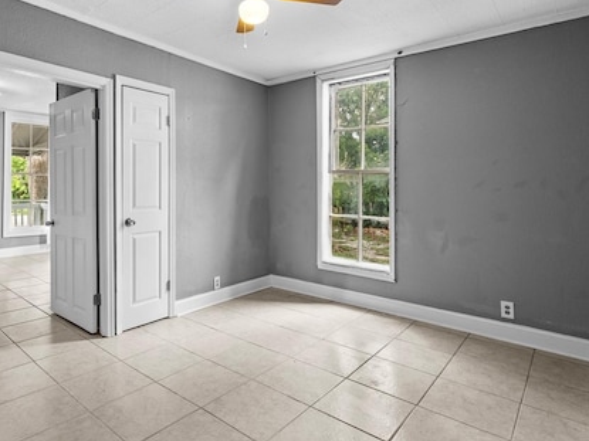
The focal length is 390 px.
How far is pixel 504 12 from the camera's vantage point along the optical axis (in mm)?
3144

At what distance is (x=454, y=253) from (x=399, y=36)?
78.9 inches

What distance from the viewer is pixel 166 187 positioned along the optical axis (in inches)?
143

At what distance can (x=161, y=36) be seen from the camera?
327 centimetres

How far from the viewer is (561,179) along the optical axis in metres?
3.30

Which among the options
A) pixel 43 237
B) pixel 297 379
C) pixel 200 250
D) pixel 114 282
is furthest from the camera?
pixel 43 237

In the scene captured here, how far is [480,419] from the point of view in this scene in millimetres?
2392

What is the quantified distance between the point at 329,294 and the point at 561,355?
6.62 ft

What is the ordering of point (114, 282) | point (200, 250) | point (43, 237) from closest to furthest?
point (114, 282) < point (200, 250) < point (43, 237)

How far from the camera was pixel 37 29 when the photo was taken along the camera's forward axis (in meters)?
2.54

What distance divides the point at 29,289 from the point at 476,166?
5.06 meters

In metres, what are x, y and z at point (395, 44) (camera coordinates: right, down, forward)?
(0.92, -1.67, 3.74)

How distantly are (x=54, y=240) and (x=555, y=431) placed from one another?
157 inches

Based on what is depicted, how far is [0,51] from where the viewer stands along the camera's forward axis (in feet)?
7.68

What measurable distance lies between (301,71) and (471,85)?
1.80 metres

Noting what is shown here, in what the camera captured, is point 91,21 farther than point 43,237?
No

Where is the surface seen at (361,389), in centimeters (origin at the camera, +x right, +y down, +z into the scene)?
(39, 104, 264)

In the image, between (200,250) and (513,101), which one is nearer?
(513,101)

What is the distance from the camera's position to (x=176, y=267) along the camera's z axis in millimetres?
3838

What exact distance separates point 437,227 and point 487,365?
123 cm

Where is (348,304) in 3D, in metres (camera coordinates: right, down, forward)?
(0.54, 0.88, 4.46)

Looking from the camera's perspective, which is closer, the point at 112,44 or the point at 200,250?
the point at 112,44

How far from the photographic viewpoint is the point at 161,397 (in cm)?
236
